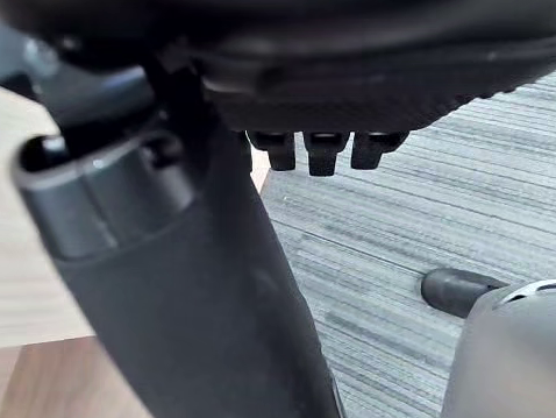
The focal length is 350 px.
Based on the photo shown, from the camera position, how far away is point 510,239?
0.515 meters

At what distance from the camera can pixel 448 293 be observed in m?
0.514

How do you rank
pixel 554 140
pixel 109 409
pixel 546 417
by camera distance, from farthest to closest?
pixel 109 409 > pixel 554 140 > pixel 546 417

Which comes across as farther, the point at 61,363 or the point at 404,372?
the point at 61,363

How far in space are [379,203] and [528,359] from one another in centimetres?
46.6

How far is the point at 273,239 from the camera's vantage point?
74 millimetres

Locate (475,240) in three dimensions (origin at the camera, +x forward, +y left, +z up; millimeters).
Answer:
(533, -307, -49)

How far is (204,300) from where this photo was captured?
0.199 ft

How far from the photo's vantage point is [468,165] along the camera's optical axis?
1.833 feet

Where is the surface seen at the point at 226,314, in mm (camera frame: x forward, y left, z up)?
(63, 9, -19)

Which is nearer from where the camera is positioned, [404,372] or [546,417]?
[546,417]

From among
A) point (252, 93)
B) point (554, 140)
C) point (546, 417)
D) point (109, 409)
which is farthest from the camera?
point (109, 409)

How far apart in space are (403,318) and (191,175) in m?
0.568

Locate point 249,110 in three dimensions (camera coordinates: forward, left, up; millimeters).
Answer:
(67, 5, 18)

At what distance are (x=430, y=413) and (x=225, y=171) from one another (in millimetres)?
596

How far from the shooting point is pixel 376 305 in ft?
1.869

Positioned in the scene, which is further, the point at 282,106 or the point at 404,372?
the point at 404,372

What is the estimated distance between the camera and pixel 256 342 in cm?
6.6

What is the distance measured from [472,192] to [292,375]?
1.866ft

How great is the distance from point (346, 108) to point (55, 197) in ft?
0.162

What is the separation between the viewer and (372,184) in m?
0.612

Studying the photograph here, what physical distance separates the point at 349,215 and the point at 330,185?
0.067m

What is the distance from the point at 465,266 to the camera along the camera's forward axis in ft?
1.740
